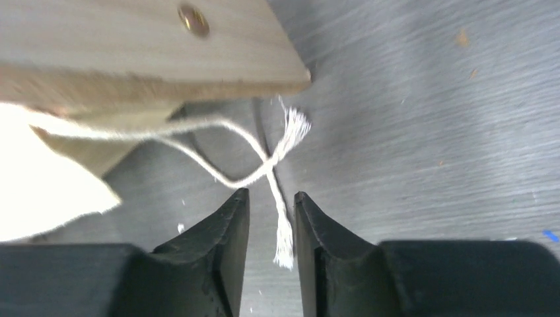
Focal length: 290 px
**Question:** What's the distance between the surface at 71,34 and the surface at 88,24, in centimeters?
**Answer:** About 0.8 centimetres

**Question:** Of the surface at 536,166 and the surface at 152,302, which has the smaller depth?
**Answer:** The surface at 152,302

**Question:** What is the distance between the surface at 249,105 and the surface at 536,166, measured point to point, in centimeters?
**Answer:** About 16.8 centimetres

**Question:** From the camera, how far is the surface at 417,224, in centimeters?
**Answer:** About 17.4 centimetres

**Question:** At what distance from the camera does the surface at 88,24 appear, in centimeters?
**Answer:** About 8.6 centimetres

